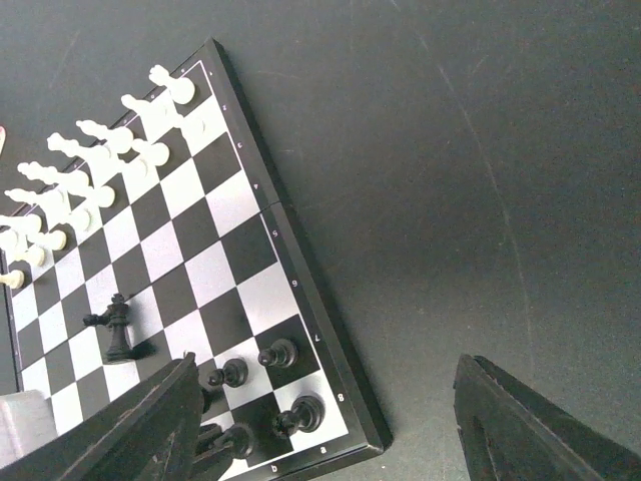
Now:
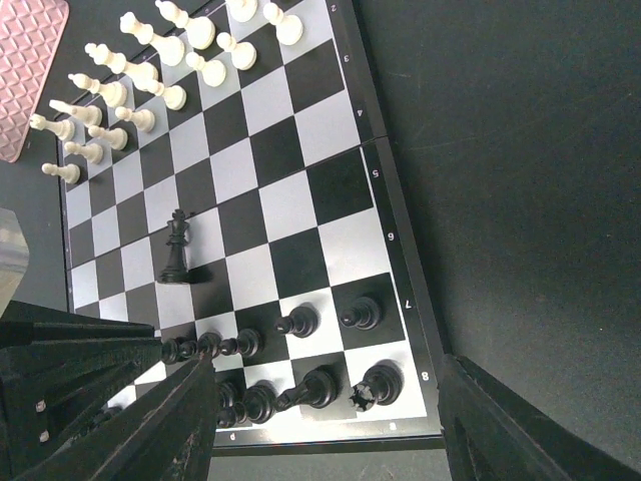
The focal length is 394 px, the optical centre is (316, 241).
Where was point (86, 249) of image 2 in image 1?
[35, 347]
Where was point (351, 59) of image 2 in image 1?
[243, 145]
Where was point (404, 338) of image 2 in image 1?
[318, 367]
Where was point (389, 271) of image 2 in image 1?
[297, 312]
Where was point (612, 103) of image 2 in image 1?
[438, 150]
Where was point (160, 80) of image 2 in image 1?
[91, 184]
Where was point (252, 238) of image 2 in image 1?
[184, 307]
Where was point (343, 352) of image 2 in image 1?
[272, 392]
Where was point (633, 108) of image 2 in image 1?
[452, 152]
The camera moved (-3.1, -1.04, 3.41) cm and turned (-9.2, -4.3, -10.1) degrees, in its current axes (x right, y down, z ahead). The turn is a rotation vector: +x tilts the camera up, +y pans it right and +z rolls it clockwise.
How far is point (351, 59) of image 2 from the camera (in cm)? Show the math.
In image 1: (243, 145)
Lens distortion: small
Without the rotation = (243, 145) rotated by (9.2, 4.3, 10.1) degrees = (294, 67)
Shift in x = 294 − 351 = -57 px
Pixels from centre = 294 − 316 = -22 px
Depth = (focal length × move right − pixels from centre × move ahead) / shift = (394 × (-3.1) − (-22) × 3.41) / (-57) = (-1221.4 − (-75.02)) / (-57) = -1146.38 / (-57) = 20.1 cm
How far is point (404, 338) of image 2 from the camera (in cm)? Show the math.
In image 1: (318, 367)
Lens distortion: small
Without the rotation = (318, 367) rotated by (9.2, 4.3, 10.1) degrees = (331, 302)
Shift in x = 331 − 404 = -73 px
Pixels from centre = 331 − 316 = 15 px
Depth = (focal length × move right − pixels from centre × move ahead) / shift = (394 × (-3.1) − 15 × 3.41) / (-73) = (-1221.4 − 51.15) / (-73) = -1272.55 / (-73) = 17.4 cm
